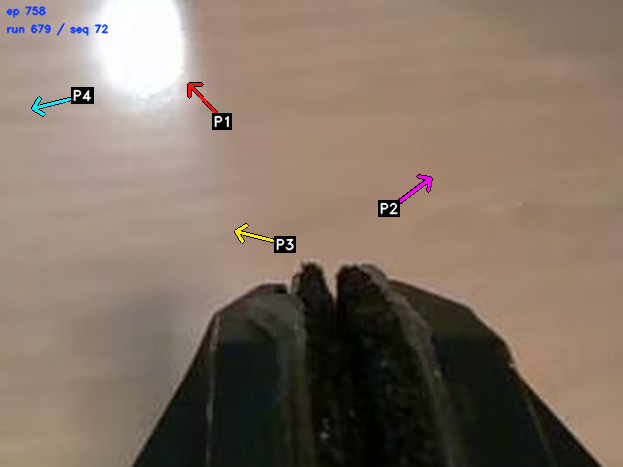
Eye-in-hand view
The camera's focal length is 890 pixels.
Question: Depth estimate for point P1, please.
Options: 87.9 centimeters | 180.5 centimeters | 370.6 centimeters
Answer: 87.9 centimeters

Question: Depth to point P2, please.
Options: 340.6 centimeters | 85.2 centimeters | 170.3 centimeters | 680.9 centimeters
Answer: 85.2 centimeters

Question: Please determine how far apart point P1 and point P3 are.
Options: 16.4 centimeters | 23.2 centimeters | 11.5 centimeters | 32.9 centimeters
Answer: 16.4 centimeters

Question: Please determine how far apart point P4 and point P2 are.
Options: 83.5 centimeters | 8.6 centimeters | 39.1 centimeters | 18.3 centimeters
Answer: 39.1 centimeters

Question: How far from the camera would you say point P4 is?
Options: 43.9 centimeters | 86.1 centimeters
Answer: 86.1 centimeters

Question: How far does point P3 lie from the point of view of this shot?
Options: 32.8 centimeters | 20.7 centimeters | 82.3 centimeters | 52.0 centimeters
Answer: 82.3 centimeters

